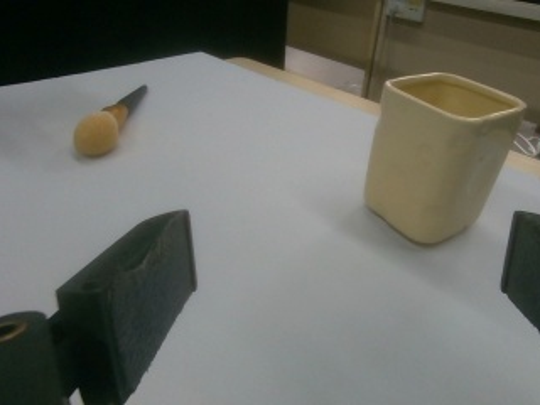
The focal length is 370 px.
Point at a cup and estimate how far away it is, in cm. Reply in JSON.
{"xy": [449, 122], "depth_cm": 22.8}
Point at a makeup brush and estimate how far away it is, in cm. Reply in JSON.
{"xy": [98, 127], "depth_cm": 34.8}
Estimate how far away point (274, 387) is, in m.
0.191
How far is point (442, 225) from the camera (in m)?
0.276
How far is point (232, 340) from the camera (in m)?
0.211
